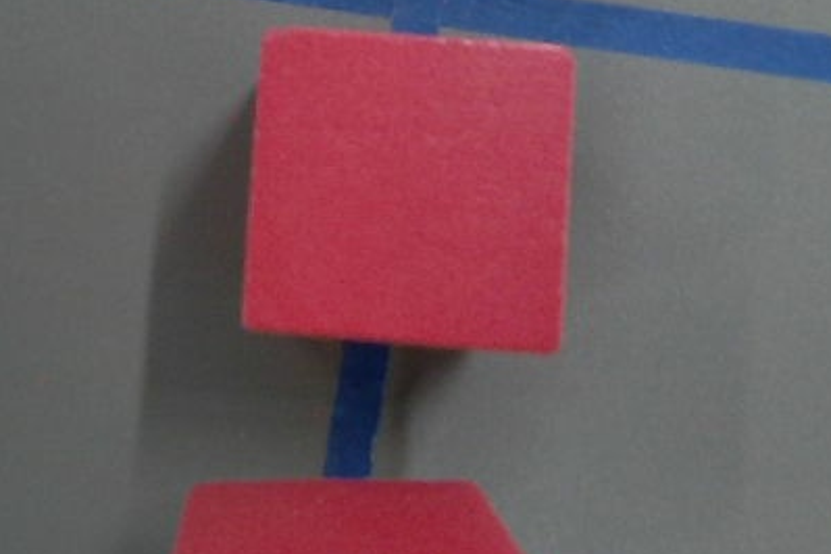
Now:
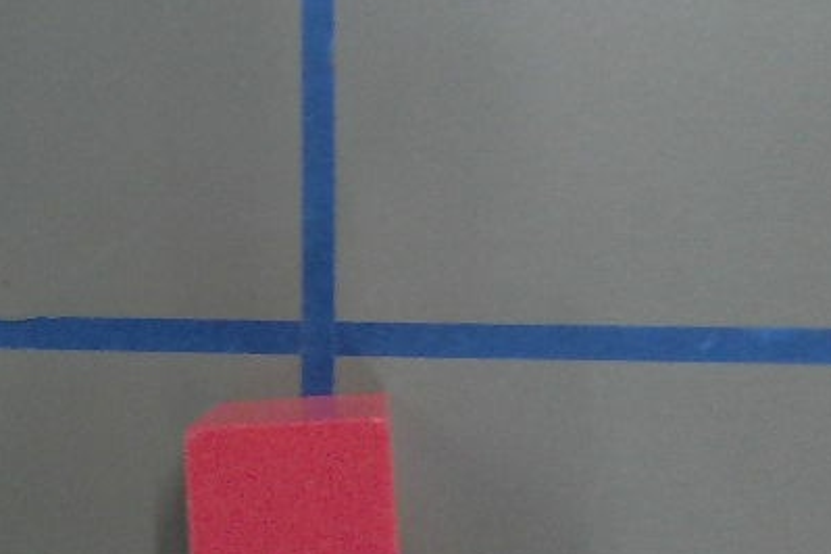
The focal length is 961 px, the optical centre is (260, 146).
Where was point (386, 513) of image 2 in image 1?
[550, 183]
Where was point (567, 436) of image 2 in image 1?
[737, 171]
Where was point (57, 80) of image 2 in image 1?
out of view
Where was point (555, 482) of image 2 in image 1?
[711, 229]
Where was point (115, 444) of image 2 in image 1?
[112, 107]
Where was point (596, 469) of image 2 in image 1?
[769, 219]
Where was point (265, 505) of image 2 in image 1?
[369, 150]
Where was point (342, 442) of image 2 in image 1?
[500, 72]
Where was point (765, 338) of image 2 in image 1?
out of view
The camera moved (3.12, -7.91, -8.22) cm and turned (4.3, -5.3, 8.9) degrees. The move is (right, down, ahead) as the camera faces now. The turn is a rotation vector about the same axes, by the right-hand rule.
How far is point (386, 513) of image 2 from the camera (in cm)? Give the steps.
In image 1: (550, 183)
Lens distortion: small
Corrected for the turn = (550, 183) rotated by (-4.3, 5.3, -8.9) degrees = (659, 204)
Shift in y = 204 - 513 = -309 px
Pixels from centre = 204 - 146 = 58 px
Depth = (focal length * move down - pixels from centre * move ahead) / shift = (961 * (-7.91) - 58 * (-8.22)) / (-309) = (-7601.51 - (-476.76)) / (-309) = -7124.75 / (-309) = 23.1 cm
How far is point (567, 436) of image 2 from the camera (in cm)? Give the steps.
In image 1: (737, 171)
Lens distortion: small
Corrected for the turn = (737, 171) rotated by (-4.3, 5.3, -8.9) degrees = (858, 161)
Shift in x = 858 - 567 = 291 px
Pixels from centre = 858 - 260 = 598 px
Depth = (focal length * move right - pixels from centre * move ahead) / shift = (961 * 3.12 - 598 * (-8.22)) / 291 = (2998.32 - (-4915.56)) / 291 = 7913.88 / 291 = 27.2 cm
